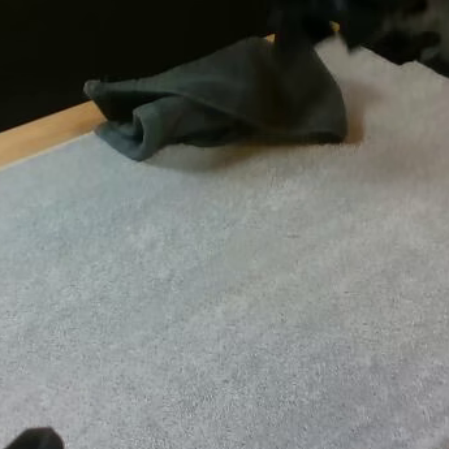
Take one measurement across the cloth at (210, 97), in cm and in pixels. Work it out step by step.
Actual size ≈ 22.4 cm
Opposite edges: (101, 108), (337, 86)
Size in pixels = √((337 − 101)² + (108 − 86)²) = 237 px
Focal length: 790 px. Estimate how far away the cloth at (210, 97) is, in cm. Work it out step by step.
Distance = focal length × actual size / size in pixels = 790 × 22.4 / 237 = 74.7 cm
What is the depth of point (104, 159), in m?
0.70
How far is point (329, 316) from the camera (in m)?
0.57
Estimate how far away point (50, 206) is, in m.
0.65
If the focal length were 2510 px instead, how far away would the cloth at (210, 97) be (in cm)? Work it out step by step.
Distance = focal length × actual size / size in pixels = 2510 × 22.4 / 237 = 237.2 cm
